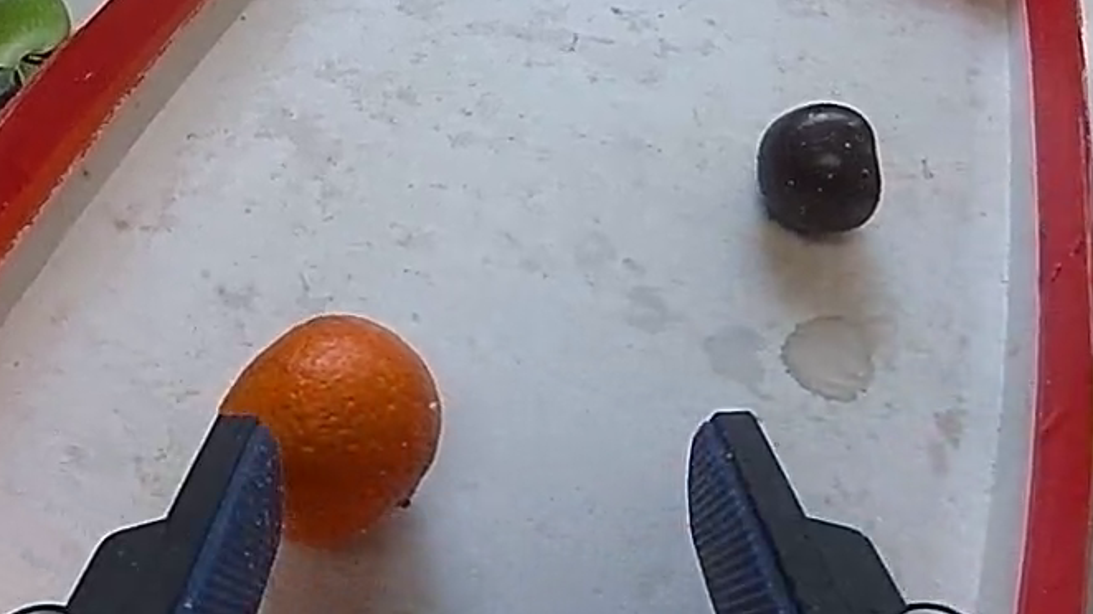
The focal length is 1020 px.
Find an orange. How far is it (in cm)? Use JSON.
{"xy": [345, 426], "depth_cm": 14.3}
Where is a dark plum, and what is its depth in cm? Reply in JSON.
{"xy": [819, 170], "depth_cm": 20.0}
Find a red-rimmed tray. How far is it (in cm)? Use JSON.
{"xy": [1055, 149], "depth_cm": 21.7}
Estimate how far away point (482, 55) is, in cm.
23.7
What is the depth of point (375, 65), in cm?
23.2
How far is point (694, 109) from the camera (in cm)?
23.3
